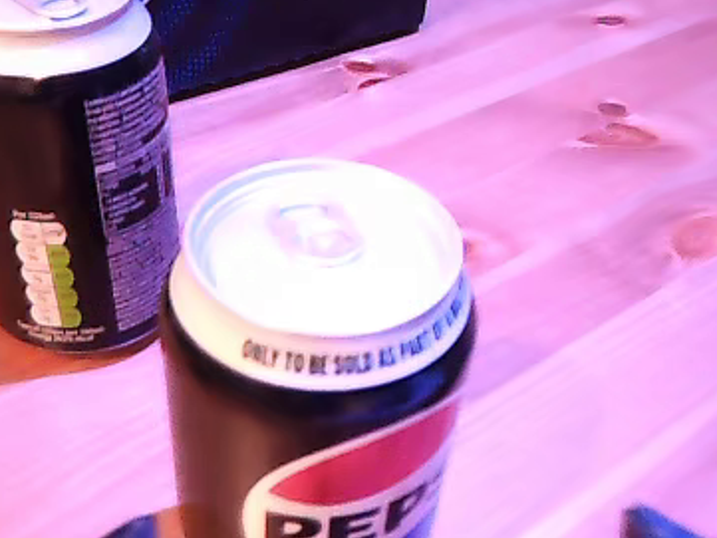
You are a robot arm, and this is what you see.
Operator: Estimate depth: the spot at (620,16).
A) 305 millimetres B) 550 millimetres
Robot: B)
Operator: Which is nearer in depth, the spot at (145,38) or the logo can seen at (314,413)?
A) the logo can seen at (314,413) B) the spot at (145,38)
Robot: A)
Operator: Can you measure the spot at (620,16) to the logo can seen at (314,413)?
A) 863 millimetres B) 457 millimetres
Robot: B)
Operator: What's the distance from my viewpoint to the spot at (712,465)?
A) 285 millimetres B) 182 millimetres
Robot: A)
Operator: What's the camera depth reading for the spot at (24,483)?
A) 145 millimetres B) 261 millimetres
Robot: B)
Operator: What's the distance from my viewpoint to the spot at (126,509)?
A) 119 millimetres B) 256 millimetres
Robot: B)
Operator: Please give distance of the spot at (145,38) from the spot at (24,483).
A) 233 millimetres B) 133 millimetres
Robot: B)
